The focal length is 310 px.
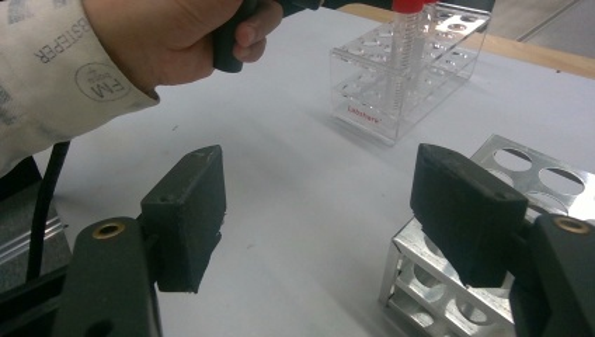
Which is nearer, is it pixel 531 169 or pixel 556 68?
pixel 531 169

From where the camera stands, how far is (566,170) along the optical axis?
0.16 m

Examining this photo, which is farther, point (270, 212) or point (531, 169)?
point (270, 212)

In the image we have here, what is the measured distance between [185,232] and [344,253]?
16.3 cm

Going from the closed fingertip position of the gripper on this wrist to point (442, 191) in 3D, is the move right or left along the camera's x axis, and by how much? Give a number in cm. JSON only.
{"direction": "right", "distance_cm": 3.3}

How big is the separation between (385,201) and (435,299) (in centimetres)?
10.2

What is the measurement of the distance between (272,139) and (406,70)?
139 millimetres

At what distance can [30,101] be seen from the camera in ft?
0.61

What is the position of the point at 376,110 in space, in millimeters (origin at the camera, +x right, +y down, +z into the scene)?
(72, -53, 277)

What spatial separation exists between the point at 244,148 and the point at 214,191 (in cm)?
21.6

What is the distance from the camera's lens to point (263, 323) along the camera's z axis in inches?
7.40

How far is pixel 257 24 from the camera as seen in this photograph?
19.8cm

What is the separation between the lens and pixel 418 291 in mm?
154

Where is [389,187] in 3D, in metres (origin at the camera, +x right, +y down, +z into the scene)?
(0.077, 0.016, 0.254)

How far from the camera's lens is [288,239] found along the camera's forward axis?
0.23m

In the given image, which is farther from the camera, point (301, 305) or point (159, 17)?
point (301, 305)

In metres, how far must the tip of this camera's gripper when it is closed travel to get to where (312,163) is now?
0.17

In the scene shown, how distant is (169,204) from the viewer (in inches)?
2.71

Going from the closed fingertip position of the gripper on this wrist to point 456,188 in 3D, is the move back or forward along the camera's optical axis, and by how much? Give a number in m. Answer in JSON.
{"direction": "back", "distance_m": 0.030}

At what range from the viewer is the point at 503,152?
0.18m

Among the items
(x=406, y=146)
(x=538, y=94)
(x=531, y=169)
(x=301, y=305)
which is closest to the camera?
(x=531, y=169)

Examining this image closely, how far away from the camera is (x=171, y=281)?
0.07 m

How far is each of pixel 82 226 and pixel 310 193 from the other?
19.3cm

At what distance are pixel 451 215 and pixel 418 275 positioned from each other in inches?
3.39

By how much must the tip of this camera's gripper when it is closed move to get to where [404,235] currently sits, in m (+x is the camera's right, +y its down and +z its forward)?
(0.041, 0.024, 0.029)

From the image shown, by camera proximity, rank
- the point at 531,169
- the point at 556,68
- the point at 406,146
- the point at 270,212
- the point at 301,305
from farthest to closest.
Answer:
the point at 556,68, the point at 406,146, the point at 270,212, the point at 301,305, the point at 531,169

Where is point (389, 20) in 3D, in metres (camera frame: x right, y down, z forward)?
(0.166, -0.266, 0.546)
